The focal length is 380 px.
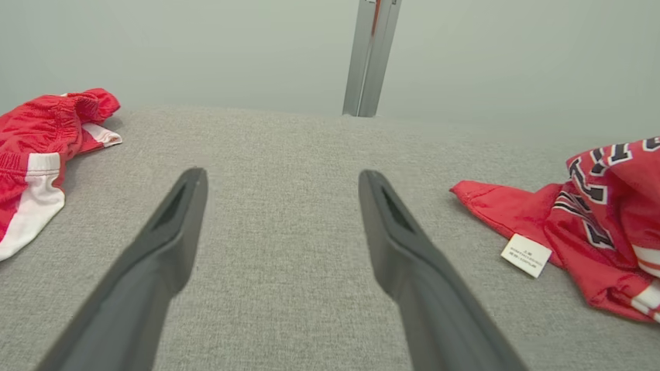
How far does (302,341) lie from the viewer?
219 millimetres

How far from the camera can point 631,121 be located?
2.959 feet

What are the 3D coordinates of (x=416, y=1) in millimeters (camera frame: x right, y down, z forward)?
(159, -342, 709)

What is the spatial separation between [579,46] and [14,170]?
37.00 inches

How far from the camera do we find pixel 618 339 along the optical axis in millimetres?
255

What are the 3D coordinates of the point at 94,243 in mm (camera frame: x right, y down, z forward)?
(-167, 42, 249)

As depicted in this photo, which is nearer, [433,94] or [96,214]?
[96,214]

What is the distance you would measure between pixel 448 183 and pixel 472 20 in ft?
1.679

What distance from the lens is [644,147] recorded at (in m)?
0.264

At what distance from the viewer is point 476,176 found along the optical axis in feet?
1.268

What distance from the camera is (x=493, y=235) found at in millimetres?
316

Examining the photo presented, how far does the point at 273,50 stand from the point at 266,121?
13.45 inches

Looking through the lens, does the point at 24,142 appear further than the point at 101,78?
No

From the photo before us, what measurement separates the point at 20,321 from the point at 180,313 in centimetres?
9.2

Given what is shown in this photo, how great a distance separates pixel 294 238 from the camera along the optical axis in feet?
0.919

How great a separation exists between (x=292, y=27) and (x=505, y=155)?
459mm

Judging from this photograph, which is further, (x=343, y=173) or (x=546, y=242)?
(x=343, y=173)

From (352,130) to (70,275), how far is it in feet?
1.051

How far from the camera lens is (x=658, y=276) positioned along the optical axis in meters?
0.266

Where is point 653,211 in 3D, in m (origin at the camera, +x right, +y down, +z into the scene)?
(0.199, 0.016, 0.261)

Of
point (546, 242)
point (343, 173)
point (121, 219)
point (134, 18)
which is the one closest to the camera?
point (121, 219)

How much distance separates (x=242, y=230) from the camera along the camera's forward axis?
27.9cm

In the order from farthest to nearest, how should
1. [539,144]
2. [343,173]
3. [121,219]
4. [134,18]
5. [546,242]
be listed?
[134,18] → [539,144] → [343,173] → [546,242] → [121,219]
